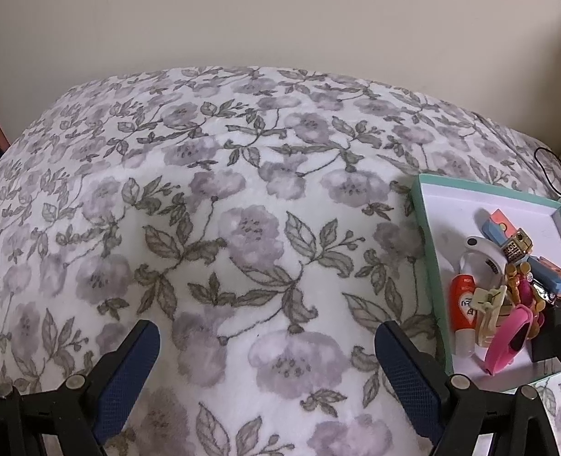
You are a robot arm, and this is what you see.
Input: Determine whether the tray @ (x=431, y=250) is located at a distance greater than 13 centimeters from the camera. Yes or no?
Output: Yes.
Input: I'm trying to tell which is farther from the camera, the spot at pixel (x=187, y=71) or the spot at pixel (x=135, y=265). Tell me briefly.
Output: Looks like the spot at pixel (x=187, y=71).
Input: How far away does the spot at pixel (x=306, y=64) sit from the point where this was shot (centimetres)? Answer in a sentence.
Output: Its depth is about 48.0 centimeters.
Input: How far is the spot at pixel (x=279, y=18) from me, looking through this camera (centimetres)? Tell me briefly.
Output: 41.9 centimeters or so.
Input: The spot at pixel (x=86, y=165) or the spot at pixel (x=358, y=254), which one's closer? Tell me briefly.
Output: The spot at pixel (x=358, y=254), it seems.
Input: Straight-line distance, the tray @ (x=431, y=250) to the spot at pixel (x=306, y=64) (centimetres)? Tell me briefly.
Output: Close to 42.8 centimeters.
